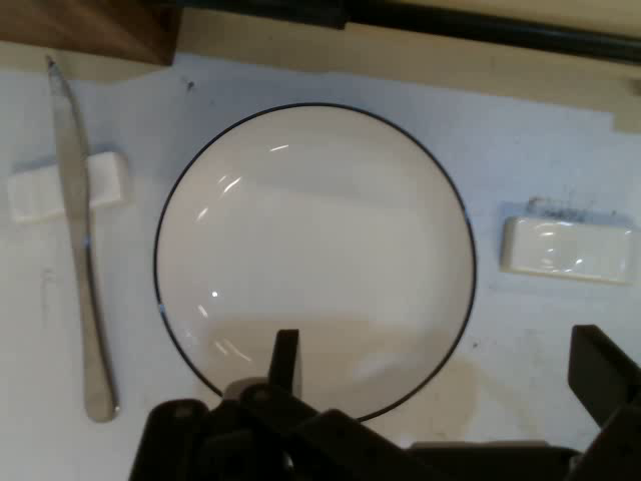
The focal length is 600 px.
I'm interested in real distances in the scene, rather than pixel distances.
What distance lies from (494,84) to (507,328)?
0.478 ft

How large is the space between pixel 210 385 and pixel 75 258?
125 millimetres

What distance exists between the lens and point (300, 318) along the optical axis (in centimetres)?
37.1

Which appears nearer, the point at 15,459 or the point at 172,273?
the point at 172,273

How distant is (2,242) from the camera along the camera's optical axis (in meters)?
0.40

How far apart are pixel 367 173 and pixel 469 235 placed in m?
0.07

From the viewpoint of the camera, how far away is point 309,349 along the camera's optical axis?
37.0 cm

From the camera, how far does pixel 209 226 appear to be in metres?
0.37

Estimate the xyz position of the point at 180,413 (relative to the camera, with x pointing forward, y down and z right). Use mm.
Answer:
(119, 34, -27)

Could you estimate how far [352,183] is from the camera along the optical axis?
14.51 inches

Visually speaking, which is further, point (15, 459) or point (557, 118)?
point (15, 459)

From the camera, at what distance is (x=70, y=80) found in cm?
39.7

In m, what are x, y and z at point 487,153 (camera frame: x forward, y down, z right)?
(0.364, -0.052, 0.099)

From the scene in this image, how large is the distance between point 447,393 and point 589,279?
105 mm

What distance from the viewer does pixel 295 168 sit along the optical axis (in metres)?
0.37

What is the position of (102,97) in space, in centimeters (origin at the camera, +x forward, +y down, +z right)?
(39.3, -9.2, -14.1)

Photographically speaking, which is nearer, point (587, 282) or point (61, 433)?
point (587, 282)

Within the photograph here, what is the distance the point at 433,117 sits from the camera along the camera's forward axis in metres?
0.37

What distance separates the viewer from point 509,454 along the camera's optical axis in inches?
4.13

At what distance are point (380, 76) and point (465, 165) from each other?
0.08m

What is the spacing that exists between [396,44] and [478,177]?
0.315 feet
